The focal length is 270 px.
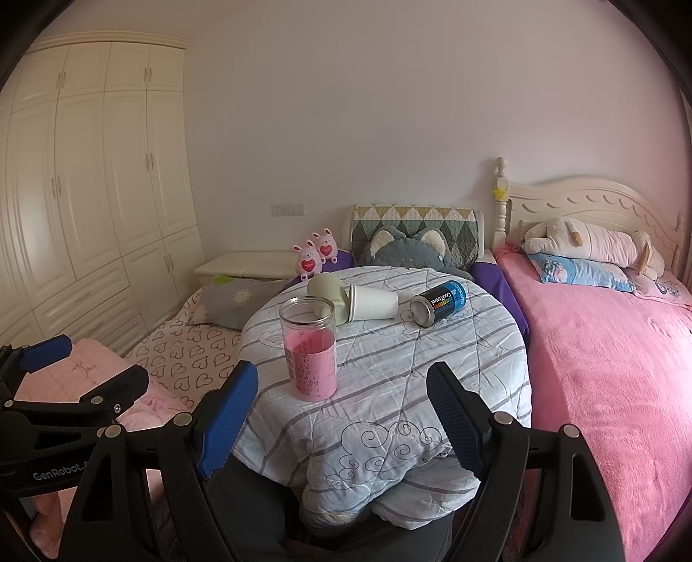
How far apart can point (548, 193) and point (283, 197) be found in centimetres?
164.1

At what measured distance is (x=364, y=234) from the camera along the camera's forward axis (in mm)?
1367

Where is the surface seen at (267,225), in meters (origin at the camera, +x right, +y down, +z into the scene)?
(-0.520, -0.507, 1.809)

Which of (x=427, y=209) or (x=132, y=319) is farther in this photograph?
(x=132, y=319)

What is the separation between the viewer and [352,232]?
4.571 ft

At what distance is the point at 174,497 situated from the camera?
43mm

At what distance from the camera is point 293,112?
1378 millimetres

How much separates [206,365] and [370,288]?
919mm

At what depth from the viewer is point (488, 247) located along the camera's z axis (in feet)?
4.309

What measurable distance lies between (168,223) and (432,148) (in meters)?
1.941

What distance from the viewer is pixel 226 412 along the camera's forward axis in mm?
83

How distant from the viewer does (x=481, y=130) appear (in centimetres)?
106.9

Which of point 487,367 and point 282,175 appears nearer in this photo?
point 487,367

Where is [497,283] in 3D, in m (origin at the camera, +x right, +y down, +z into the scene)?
(0.618, -0.051, 0.926)

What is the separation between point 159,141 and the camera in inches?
56.97

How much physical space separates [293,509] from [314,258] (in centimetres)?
90.3

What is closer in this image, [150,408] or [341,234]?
[150,408]
